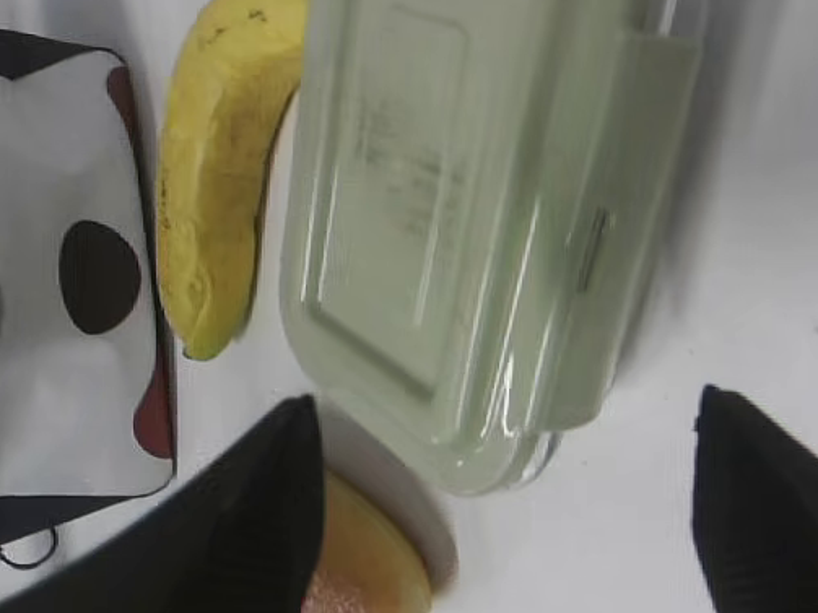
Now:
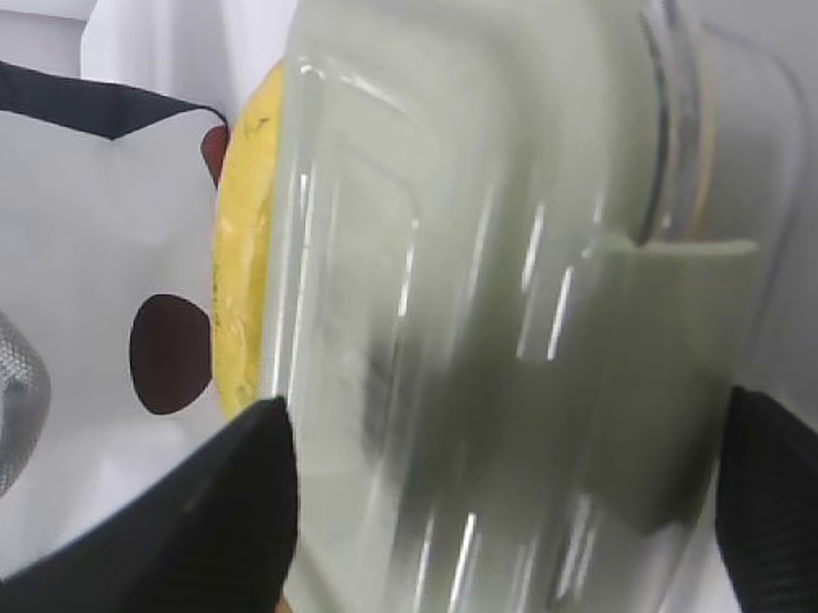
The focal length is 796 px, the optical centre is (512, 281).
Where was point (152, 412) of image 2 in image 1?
[83, 331]
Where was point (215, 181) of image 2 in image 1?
[125, 112]
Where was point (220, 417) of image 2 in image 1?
[145, 337]
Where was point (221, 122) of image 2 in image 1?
[121, 63]
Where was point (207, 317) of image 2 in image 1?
[127, 242]
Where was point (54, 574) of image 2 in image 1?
on the gripper
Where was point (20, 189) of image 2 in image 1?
out of view
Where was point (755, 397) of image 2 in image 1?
on the gripper
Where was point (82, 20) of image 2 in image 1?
out of view
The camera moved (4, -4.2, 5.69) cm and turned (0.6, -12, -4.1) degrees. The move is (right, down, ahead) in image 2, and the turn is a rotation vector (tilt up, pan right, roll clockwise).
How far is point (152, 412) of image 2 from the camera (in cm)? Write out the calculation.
Match in image 1: (83, 331)
Lens distortion: small
Corrected for the turn = (83, 331) rotated by (-0.6, 12, 4.1) degrees = (276, 312)
Parallax in x = 276 - 152 = 124 px
Pixels from centre = 276 - 512 = -236 px
Depth = (focal length * move right - pixels from centre * move ahead) / parallax = (796 * 4 - (-236) * 5.69) / 124 = (3184 - (-1342.84)) / 124 = 4526.84 / 124 = 36.5 cm
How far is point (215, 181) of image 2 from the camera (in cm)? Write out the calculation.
Match in image 1: (125, 112)
Lens distortion: small
Corrected for the turn = (125, 112) rotated by (-0.6, 12, 4.1) degrees = (326, 113)
Parallax in x = 326 - 215 = 111 px
Pixels from centre = 326 - 512 = -186 px
Depth = (focal length * move right - pixels from centre * move ahead) / parallax = (796 * 4 - (-186) * 5.69) / 111 = (3184 - (-1058.34)) / 111 = 4242.34 / 111 = 38.2 cm
